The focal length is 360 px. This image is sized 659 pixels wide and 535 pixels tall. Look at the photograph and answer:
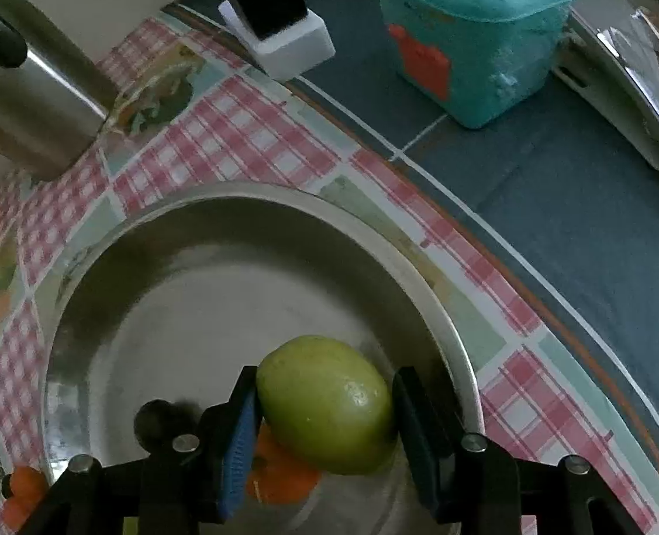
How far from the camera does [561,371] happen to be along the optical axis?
125 millimetres

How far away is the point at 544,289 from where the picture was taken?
13.8cm

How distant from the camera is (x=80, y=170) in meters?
0.250

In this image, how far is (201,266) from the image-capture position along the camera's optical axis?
0.583ft

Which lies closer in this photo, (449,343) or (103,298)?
(449,343)

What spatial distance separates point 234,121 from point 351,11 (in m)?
0.131

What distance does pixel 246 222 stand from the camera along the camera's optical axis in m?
0.159

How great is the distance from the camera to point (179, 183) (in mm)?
208

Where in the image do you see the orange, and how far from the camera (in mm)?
(280, 475), 112 mm

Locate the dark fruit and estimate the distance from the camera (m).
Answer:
(157,422), 0.141 m

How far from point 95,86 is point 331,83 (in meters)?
0.229

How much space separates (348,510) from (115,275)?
0.550 feet

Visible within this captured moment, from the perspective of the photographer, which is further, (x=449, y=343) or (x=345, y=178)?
(x=345, y=178)

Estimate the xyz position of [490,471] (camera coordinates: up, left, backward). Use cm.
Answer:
(-4.3, -3.5, -6.2)

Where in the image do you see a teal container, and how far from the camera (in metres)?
[473, 22], 0.105 metres

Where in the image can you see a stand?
(614, 104)

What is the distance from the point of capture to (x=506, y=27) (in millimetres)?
102

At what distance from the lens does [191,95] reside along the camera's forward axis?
0.233 m

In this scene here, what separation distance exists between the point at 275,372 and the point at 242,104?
0.183 meters

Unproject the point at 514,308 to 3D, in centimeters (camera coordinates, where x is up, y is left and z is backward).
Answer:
(-1.7, -8.0, -14.0)

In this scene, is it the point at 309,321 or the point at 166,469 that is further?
the point at 309,321
